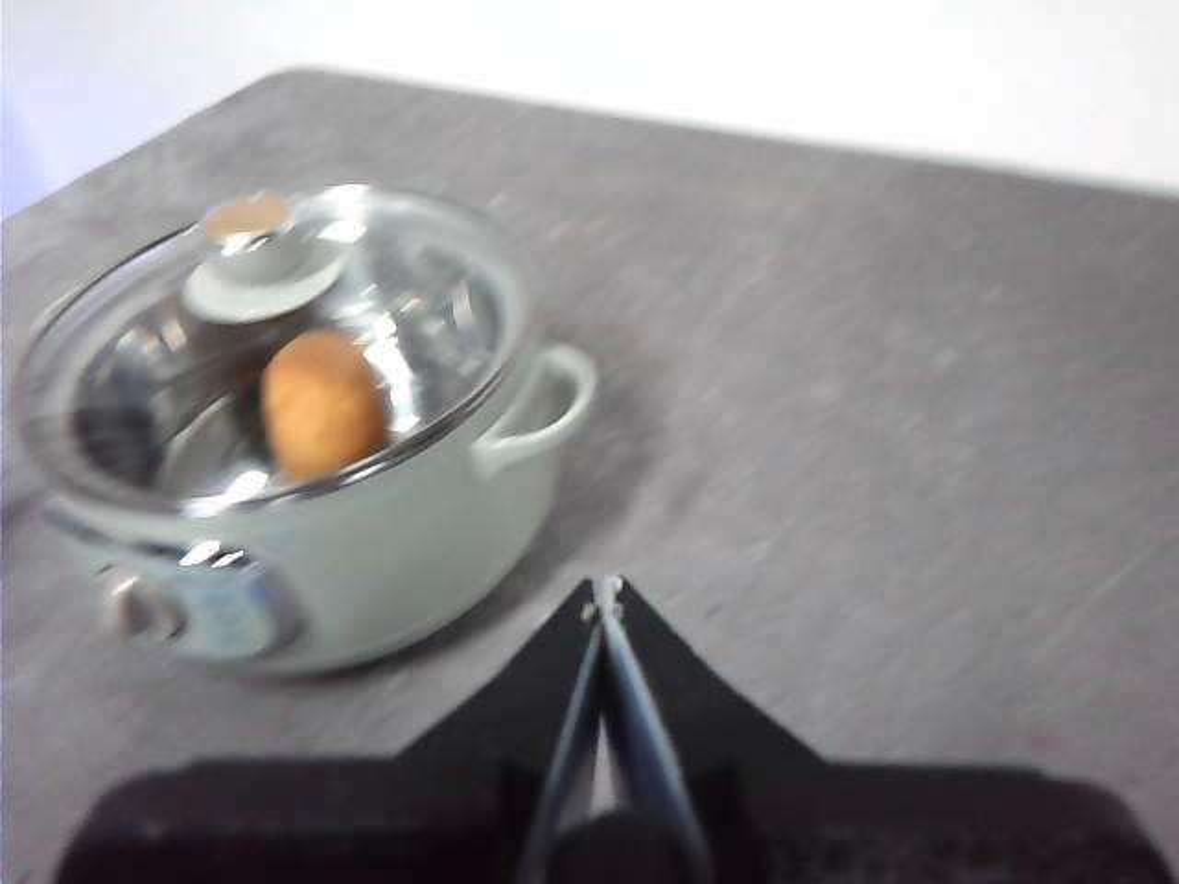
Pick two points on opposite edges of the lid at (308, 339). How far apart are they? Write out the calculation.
Real size: about 23.4 cm
Edge pixels: (18, 396), (524, 297)
Apparent size = sqrt((524 - 18)^2 + (396 - 297)^2) = 516 px
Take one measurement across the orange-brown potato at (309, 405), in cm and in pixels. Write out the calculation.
Real size: about 5.9 cm
Edge pixels: (264, 421), (377, 383)
Apparent size = sqrt((377 - 264)^2 + (421 - 383)^2) = 119 px
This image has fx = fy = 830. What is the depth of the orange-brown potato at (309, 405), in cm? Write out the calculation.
Distance from the camera = focal length * real size / apparent size = 830 * 5.9 / 119 = 41.2 cm
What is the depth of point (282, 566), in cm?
34.2
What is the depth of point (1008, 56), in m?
0.676
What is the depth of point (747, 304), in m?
0.620
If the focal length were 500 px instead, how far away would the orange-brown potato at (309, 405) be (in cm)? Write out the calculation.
Distance from the camera = focal length * real size / apparent size = 500 * 5.9 / 119 = 24.8 cm
